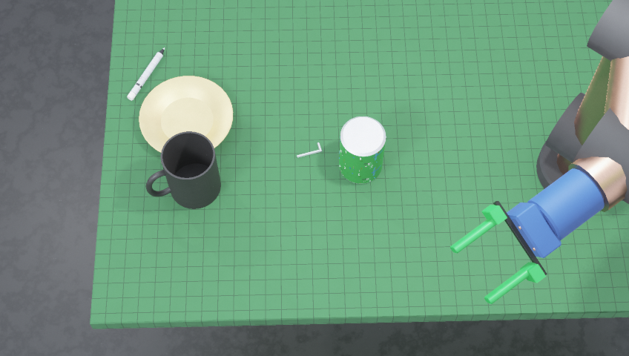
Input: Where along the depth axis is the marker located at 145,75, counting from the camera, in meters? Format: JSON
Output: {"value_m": 1.79}
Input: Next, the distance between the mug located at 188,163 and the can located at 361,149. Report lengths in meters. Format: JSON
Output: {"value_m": 0.31}
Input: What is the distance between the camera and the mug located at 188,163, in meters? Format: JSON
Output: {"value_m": 1.72}
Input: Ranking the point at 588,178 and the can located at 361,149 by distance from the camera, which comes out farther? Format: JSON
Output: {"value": "can located at 361,149"}
